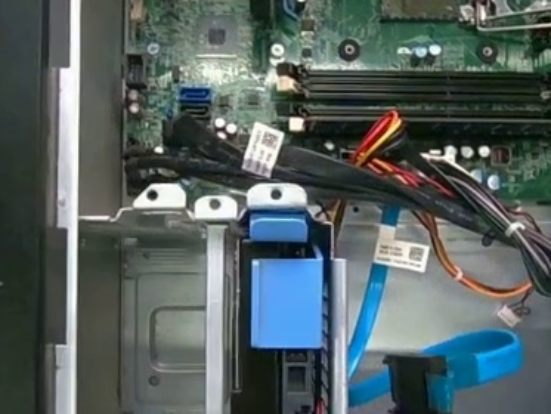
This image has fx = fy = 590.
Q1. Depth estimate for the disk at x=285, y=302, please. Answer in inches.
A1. 6.7 inches

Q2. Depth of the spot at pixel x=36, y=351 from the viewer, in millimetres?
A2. 151 millimetres

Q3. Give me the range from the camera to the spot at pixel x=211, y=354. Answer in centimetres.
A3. 17.1 centimetres

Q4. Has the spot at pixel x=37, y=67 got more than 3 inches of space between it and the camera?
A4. yep

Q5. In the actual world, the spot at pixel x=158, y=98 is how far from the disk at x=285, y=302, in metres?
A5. 0.180 metres

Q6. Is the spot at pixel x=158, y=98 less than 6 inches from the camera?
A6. nope

